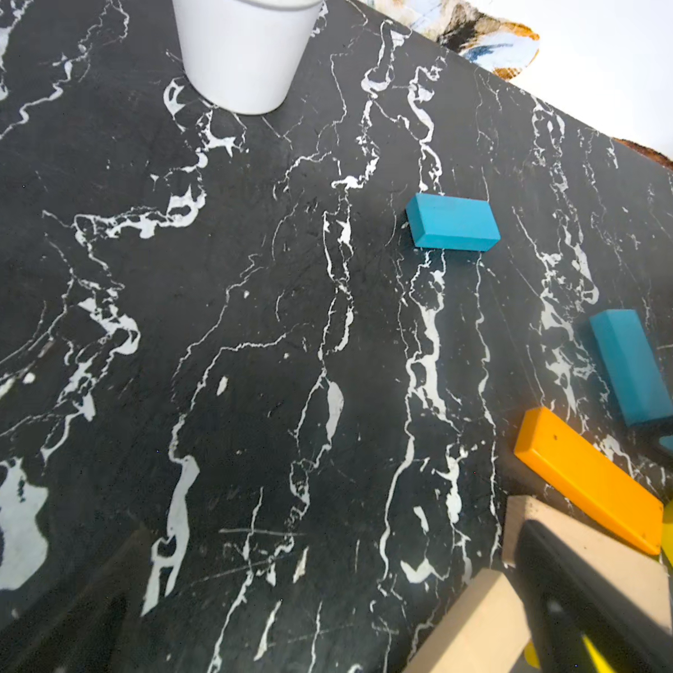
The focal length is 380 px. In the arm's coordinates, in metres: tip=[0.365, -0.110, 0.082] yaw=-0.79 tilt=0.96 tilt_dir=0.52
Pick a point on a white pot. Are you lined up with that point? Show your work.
White pot: pixel (242, 38)
Spot straight below the gripper: (274, 532)
Gap right in the image: about -0.043 m
Gap up in the image: about 0.211 m
Image right, in the arm's axes = (cos(yaw), sin(yaw)) = (cos(-0.79), sin(-0.79)) = (0.704, -0.710)
Image up, in the arm's axes = (-sin(yaw), cos(yaw)) = (0.710, 0.704)
Move = gap right * image right + gap up * image up = -0.043 * (0.704, -0.710) + 0.211 * (0.710, 0.704) = (0.120, 0.179) m
Goal = tip + move = (0.365, -0.110) + (0.120, 0.179) = (0.485, 0.069) m
Distance to move = sqrt(0.120^2 + 0.179^2) = 0.216 m
Lined up (within 0.02 m)? 0.216 >= 0.02, so no
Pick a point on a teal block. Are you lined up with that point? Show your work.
Teal block: pixel (452, 222)
Spot straight below the gripper: (274, 532)
Gap right in the image: about 0.098 m
Gap up in the image: about 0.162 m
Image right, in the arm's axes = (cos(yaw), sin(yaw)) = (cos(-0.79), sin(-0.79)) = (0.704, -0.710)
Image up, in the arm's axes = (-sin(yaw), cos(yaw)) = (0.710, 0.704)
Move = gap right * image right + gap up * image up = 0.098 * (0.704, -0.710) + 0.162 * (0.710, 0.704) = (0.184, 0.044) m
Goal = tip + move = (0.365, -0.110) + (0.184, 0.044) = (0.549, -0.066) m
Distance to move = sqrt(0.184^2 + 0.044^2) = 0.189 m
Lined up (within 0.02 m)? 0.189 >= 0.02, so no
